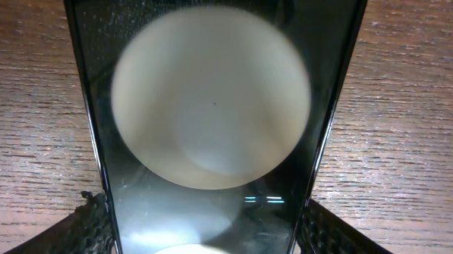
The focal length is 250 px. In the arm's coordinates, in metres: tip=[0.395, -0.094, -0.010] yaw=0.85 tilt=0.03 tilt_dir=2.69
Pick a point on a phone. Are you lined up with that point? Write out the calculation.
Phone: pixel (210, 101)
Going straight down, the gripper lands at: (208, 211)
Offset right in the picture ≈ 0.000 m
Offset up in the picture ≈ 0.047 m
Picture right, in the arm's axes = (cos(yaw), sin(yaw)) = (cos(0.85), sin(0.85)) = (0.660, 0.751)
Picture up, in the arm's axes = (-sin(yaw), cos(yaw)) = (-0.751, 0.660)
Move = offset right × picture right + offset up × picture up = 0.000 × (0.660, 0.751) + 0.047 × (-0.751, 0.660) = (-0.035, 0.031) m
Target = tip + move = (0.395, -0.094) + (-0.035, 0.031) = (0.360, -0.063) m
Distance to move = √((-0.035)² + 0.031²) = 0.047 m
Lined up (within 0.02 m)? 0.047 ≥ 0.02, so no
